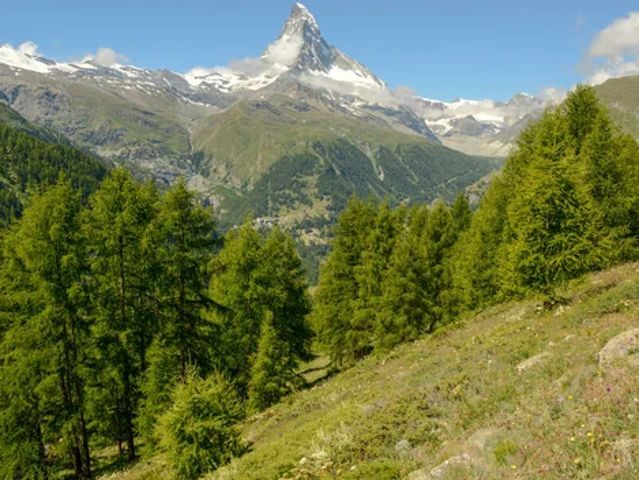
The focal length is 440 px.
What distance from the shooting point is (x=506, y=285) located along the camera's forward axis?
76.9ft

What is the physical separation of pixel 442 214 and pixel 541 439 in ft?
132

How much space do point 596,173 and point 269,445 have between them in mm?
29456

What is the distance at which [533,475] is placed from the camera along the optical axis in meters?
7.01

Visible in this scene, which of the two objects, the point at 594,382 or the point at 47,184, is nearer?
the point at 594,382

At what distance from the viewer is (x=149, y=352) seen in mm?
24721

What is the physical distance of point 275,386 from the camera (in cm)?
2963

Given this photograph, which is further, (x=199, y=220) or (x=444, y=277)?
(x=444, y=277)

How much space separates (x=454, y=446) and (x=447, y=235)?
3845cm

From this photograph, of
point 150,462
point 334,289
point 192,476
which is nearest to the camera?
point 192,476

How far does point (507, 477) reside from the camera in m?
7.23

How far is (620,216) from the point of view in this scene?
3224 cm

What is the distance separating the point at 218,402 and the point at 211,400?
1.18ft

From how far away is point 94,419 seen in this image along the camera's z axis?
95.5 ft

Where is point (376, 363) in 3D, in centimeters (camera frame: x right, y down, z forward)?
(378, 816, 2922)

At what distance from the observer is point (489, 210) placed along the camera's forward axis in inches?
1557

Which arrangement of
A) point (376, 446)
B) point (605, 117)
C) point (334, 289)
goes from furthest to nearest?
point (334, 289), point (605, 117), point (376, 446)

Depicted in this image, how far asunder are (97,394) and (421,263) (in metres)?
25.4

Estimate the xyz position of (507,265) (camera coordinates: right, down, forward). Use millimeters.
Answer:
(9793, 1330, 23128)

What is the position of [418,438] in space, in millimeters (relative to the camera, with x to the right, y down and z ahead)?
(2585, 5161, 11492)

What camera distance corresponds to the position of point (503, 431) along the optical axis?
9155 millimetres

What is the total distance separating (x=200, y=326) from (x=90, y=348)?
238 inches

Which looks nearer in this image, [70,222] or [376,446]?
[376,446]
